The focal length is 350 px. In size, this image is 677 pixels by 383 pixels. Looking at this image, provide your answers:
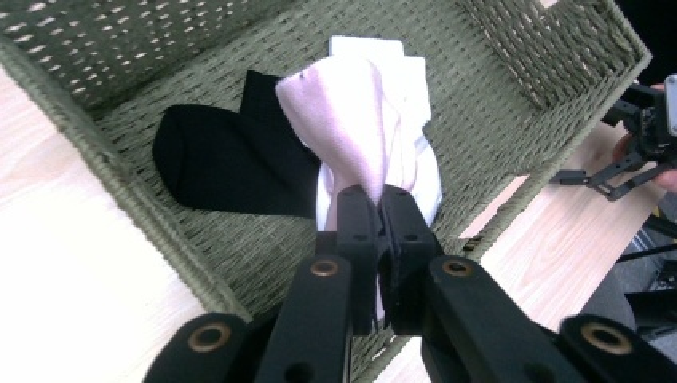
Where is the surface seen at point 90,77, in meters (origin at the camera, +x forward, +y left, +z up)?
(0.234, 0.169, 0.078)

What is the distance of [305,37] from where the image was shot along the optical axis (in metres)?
0.320

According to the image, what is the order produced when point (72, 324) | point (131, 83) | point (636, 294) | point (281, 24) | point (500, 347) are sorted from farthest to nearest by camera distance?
1. point (636, 294)
2. point (281, 24)
3. point (131, 83)
4. point (72, 324)
5. point (500, 347)

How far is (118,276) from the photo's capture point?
0.252 m

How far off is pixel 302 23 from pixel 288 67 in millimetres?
48

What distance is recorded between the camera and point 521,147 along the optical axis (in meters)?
0.327

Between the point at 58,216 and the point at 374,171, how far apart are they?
255mm

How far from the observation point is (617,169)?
34.1cm

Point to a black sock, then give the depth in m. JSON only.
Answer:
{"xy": [224, 163], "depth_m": 0.268}

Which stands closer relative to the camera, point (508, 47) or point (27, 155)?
point (27, 155)

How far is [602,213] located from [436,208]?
0.806ft

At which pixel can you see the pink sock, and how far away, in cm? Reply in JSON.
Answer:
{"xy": [356, 126], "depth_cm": 10.1}

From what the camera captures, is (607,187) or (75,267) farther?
(607,187)

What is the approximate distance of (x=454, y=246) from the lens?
23.4 centimetres

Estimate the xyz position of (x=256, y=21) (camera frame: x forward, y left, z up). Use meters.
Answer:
(0.308, 0.074, 0.152)

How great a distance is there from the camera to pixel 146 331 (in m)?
0.252

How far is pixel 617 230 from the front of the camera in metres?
0.407

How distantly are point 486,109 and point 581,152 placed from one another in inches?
5.59

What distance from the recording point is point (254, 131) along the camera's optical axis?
262 millimetres
